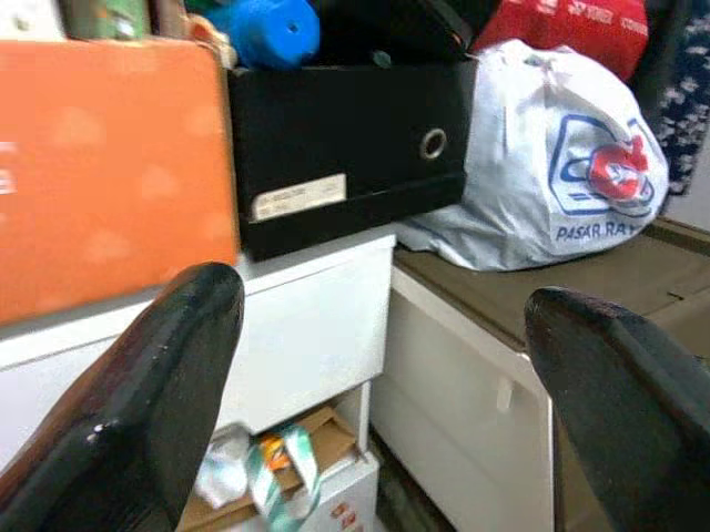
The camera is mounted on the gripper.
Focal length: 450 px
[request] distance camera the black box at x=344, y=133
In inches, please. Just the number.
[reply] 12.3
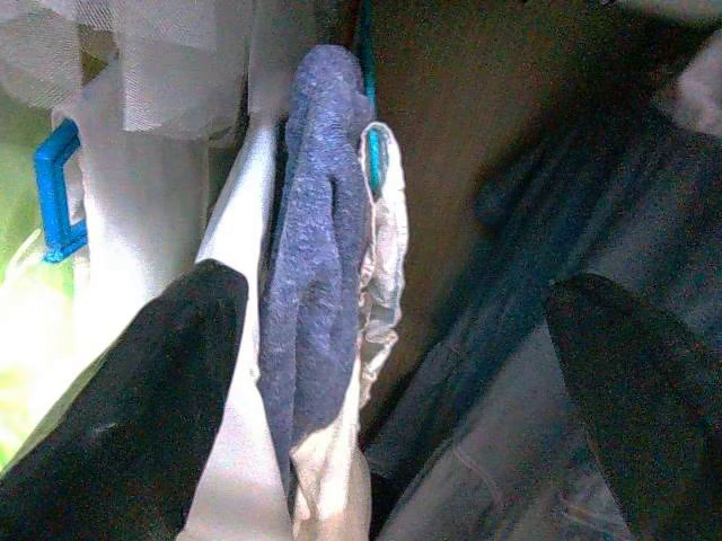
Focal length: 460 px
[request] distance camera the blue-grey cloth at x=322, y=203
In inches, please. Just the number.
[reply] 5.2
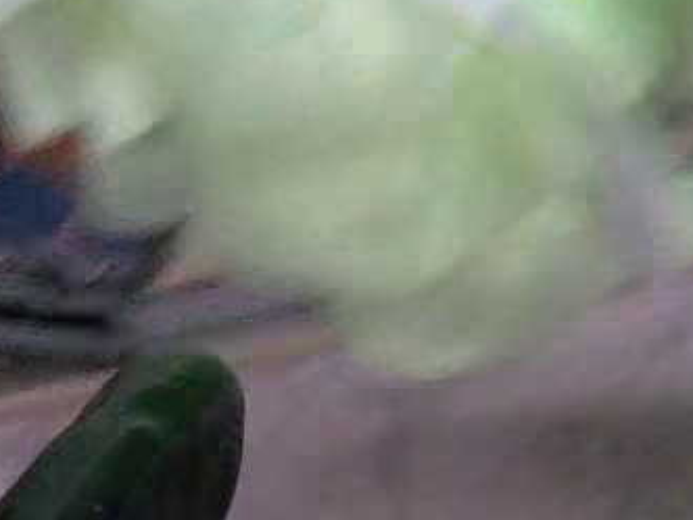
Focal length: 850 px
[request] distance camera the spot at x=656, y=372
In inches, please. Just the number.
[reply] 24.0
